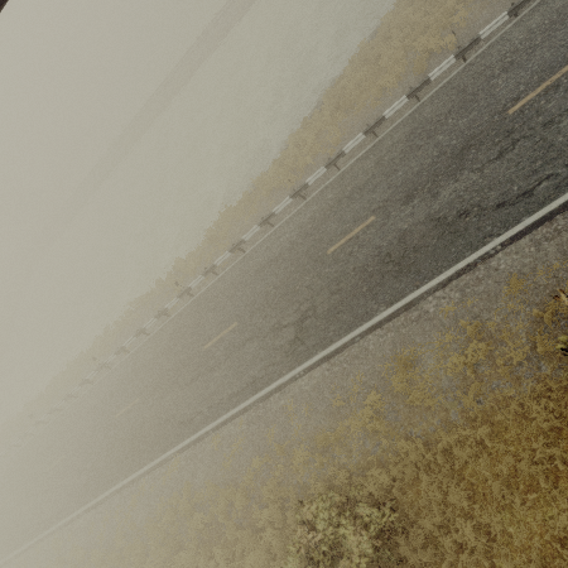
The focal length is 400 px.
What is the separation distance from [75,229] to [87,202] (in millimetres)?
3634

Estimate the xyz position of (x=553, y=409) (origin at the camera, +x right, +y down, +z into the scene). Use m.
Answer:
(6.03, 2.80, 9.02)

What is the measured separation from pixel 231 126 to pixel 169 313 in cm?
1486

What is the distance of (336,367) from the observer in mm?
13349

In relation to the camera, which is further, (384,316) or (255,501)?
(255,501)

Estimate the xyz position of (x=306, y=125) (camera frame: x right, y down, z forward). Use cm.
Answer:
(115, -820, 2066)

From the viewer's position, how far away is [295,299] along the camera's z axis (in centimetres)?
1563

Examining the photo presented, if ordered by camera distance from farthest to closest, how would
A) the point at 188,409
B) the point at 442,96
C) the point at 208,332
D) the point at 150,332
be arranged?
the point at 150,332 > the point at 208,332 > the point at 188,409 > the point at 442,96

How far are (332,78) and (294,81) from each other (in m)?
4.24

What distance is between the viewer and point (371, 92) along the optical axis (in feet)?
58.4

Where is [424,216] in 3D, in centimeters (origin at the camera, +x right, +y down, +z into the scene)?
(457, -220, 1300)

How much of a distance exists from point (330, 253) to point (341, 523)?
901 centimetres

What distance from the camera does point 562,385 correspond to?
28.9 ft

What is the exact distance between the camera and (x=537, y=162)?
36.5 feet

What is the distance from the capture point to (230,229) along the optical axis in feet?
72.2

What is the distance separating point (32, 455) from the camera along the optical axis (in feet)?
90.0

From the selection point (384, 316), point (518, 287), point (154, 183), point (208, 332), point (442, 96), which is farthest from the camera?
point (154, 183)

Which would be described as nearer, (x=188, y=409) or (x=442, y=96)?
(x=442, y=96)

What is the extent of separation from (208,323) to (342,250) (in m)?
7.74

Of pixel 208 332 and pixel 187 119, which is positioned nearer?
pixel 208 332
